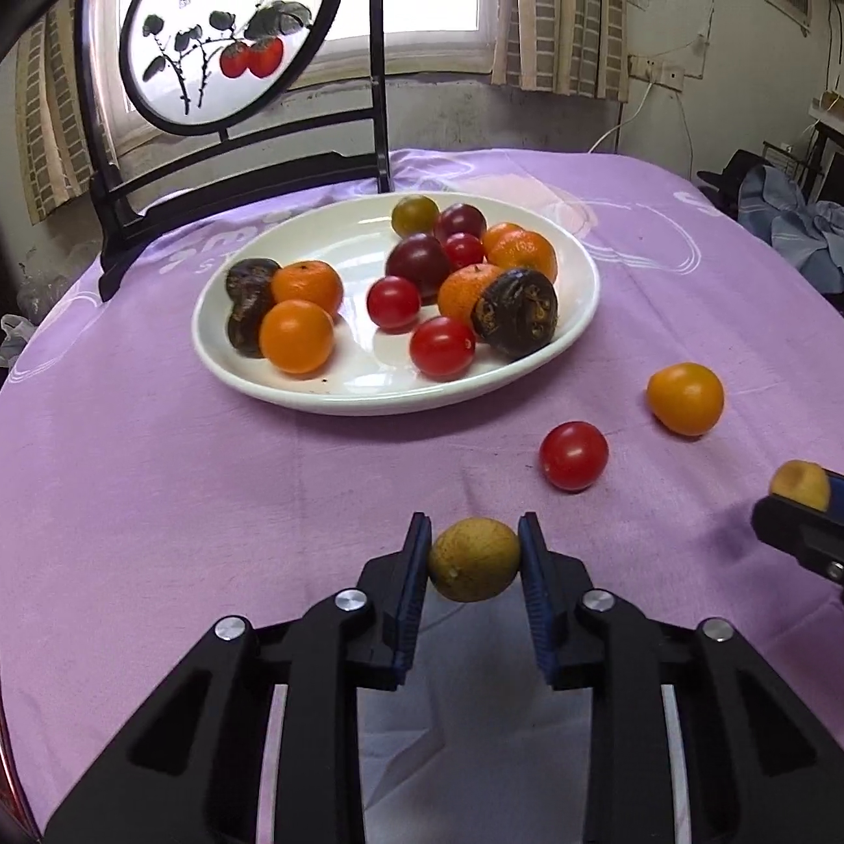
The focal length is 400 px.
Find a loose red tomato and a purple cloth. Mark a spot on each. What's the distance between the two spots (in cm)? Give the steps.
Loose red tomato: pixel (574, 454), depth ≈ 16.0 cm
Purple cloth: pixel (153, 487), depth ≈ 15.9 cm
Gap across the image ≈ 21.0 cm
Depth gap = 16.0 - 15.9 = 0.1 cm
Distance = sqrt(gap across the image^2 + depth gap^2) = sqrt(21.0^2 + 0.1^2) = 21.0 cm
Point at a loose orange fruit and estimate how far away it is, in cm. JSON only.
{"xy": [686, 398], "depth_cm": 17.4}
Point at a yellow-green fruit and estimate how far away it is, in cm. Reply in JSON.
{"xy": [474, 559], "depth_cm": 10.6}
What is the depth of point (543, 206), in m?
0.34
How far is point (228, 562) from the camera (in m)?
0.14
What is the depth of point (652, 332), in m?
0.24
